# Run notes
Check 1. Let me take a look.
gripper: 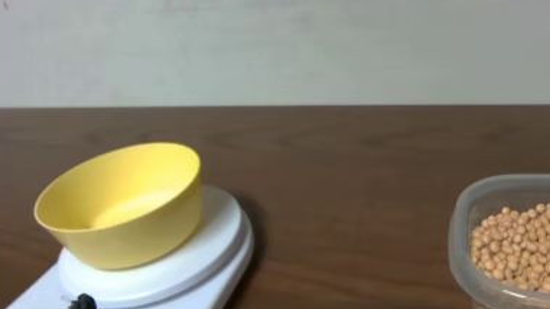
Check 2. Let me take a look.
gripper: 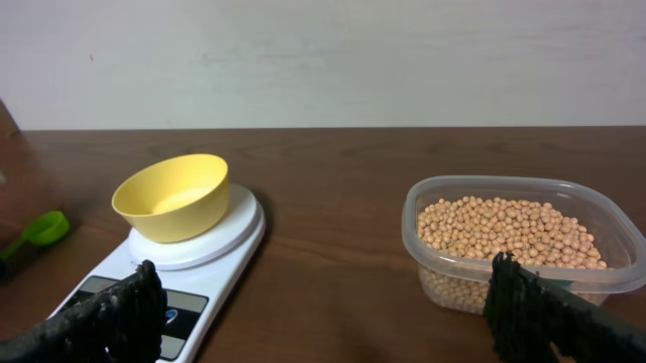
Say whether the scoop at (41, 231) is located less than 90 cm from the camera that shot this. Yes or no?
yes

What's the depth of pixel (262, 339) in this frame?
26.8 cm

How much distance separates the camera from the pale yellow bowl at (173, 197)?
38.3 cm

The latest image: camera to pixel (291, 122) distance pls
64.2 cm

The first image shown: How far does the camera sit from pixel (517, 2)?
48.7 cm

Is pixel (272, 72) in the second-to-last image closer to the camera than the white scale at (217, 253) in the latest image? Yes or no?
no

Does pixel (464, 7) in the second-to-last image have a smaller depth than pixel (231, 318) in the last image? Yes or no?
no

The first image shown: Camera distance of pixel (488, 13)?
50.4 cm

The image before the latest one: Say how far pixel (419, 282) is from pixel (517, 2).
34.6 cm

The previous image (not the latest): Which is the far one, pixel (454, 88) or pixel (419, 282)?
pixel (454, 88)

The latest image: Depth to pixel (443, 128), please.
55.5 cm

